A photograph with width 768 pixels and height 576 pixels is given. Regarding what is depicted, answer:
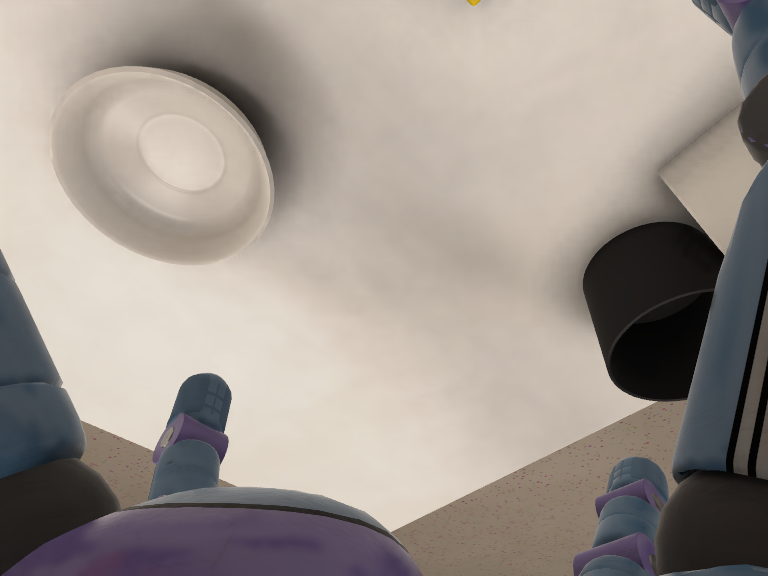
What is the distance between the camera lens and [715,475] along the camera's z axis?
5.4 cm

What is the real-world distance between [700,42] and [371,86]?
6.31 inches

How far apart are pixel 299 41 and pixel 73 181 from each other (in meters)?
0.14

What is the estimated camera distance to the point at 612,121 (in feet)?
0.91

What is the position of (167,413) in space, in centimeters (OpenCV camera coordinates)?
(-18.6, 10.8, 44.7)

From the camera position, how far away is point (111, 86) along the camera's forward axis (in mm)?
248

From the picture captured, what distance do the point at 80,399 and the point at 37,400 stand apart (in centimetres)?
44.7

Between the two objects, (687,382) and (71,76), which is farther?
(687,382)

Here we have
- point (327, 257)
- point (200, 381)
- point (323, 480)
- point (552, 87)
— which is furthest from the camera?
point (323, 480)

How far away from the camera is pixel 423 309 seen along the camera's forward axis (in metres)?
0.36

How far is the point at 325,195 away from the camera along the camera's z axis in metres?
0.31

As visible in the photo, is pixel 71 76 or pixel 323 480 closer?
pixel 71 76

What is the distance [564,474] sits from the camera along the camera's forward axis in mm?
1862

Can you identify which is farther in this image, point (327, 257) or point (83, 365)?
point (83, 365)

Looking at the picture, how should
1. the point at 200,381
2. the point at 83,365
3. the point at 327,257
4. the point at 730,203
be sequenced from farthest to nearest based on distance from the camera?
the point at 83,365 > the point at 327,257 > the point at 730,203 > the point at 200,381

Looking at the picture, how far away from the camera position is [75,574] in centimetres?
2.9

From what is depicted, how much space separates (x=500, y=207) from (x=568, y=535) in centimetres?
225.1

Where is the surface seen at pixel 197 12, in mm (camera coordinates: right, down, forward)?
(-88, -130, 246)

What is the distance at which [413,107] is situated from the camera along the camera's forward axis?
27.3 cm

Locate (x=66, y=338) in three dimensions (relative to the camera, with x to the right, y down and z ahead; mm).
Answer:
(-238, 38, 390)

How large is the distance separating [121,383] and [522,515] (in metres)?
1.98

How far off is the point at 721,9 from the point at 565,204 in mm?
206

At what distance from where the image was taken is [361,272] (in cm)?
34.4
